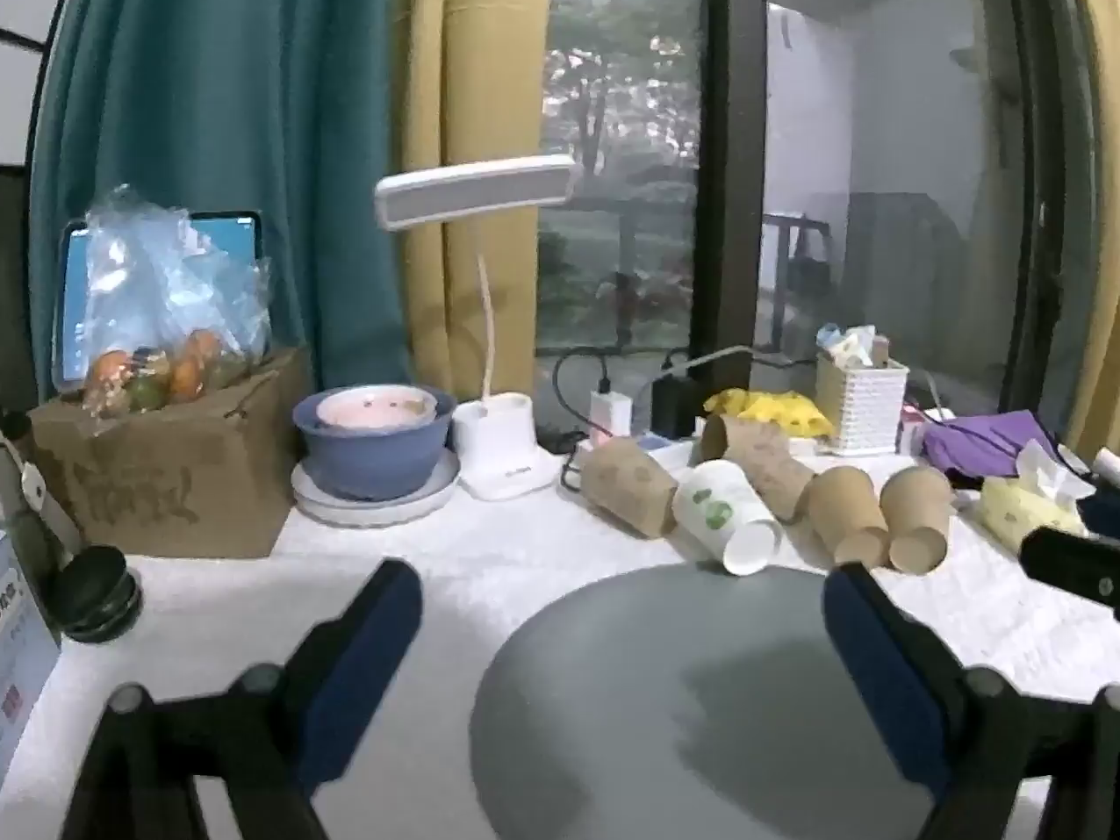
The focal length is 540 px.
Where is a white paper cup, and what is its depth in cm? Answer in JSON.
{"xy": [716, 506], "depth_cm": 41.3}
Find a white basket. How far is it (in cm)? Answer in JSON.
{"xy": [863, 404], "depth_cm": 61.9}
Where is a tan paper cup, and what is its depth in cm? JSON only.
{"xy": [843, 506], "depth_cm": 41.7}
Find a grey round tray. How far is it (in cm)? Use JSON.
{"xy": [682, 760], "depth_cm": 24.1}
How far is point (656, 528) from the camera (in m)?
0.461
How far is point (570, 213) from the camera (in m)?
0.664
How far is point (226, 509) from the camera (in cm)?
34.2
